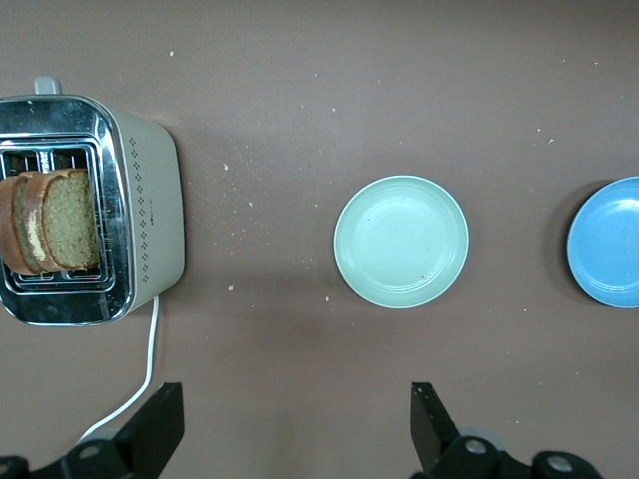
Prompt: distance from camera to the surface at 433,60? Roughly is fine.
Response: About 55 centimetres from the camera.

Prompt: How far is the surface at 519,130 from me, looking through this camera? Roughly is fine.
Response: It's 57 centimetres away.

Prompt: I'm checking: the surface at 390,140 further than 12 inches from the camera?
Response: Yes.

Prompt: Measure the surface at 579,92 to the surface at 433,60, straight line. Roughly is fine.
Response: Best guess: 22 centimetres.

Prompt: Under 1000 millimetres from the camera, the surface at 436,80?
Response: Yes.

